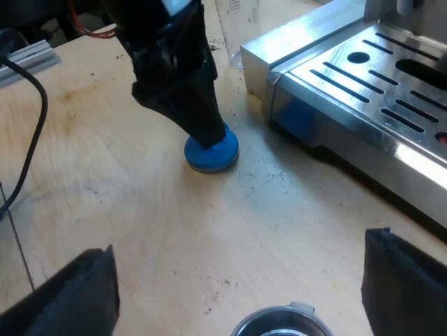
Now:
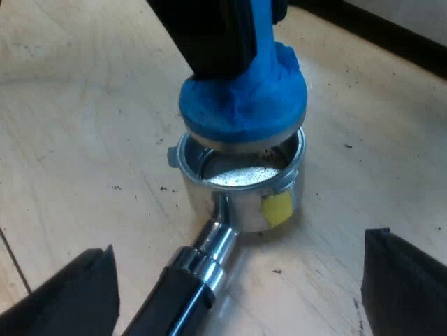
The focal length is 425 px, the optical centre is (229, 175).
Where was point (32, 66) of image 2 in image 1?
[100, 214]
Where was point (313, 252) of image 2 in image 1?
out of view
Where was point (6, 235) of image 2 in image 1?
out of view
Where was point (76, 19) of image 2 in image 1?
[140, 164]
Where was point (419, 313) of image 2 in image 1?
on the gripper
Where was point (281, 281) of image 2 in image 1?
out of view
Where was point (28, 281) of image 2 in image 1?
out of view
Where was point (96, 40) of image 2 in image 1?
[157, 189]
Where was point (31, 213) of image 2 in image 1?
out of view
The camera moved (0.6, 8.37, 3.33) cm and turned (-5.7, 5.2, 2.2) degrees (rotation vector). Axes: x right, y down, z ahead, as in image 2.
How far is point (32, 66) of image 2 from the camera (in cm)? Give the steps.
Match in image 1: (100, 214)
Lens distortion: small
Without the rotation = (100, 214) rotated by (5.7, -5.2, -2.2) degrees = (58, 178)
Parallax in y = 178 − 66 = 112 px
Pixels from centre = 178 − 175 = 3 px
Depth = (focal length × move down − pixels from centre × move ahead) ÷ parallax = (425 × 8.37 − 3 × 3.33) ÷ 112 = (3557.25 − 9.99) ÷ 112 = 3547.26 ÷ 112 = 31.7 cm
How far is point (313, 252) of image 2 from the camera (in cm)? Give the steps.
Match in image 1: out of view, so can't triangulate
Depth by eye ≈ 20.4 cm
